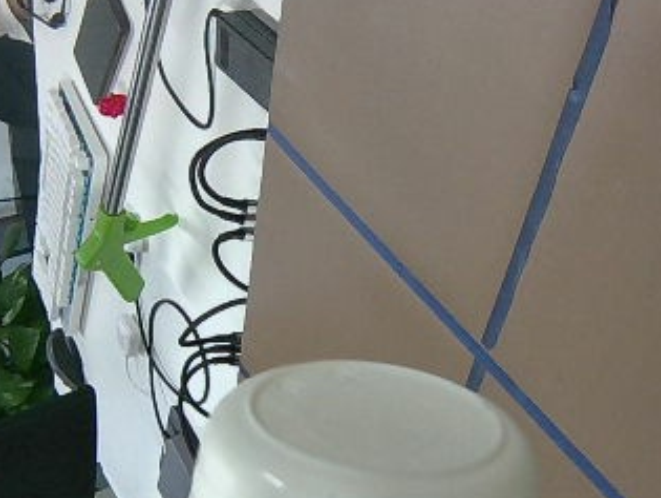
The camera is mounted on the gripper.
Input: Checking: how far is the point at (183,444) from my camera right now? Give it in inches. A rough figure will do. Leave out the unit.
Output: 46
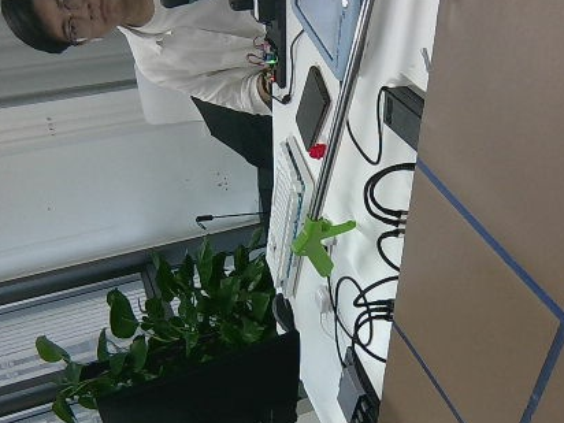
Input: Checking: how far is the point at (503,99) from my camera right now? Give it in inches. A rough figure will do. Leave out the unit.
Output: 19
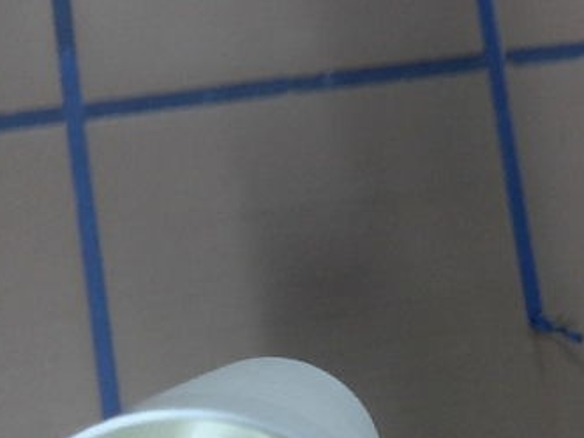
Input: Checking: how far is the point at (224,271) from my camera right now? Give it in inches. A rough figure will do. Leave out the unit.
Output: 18
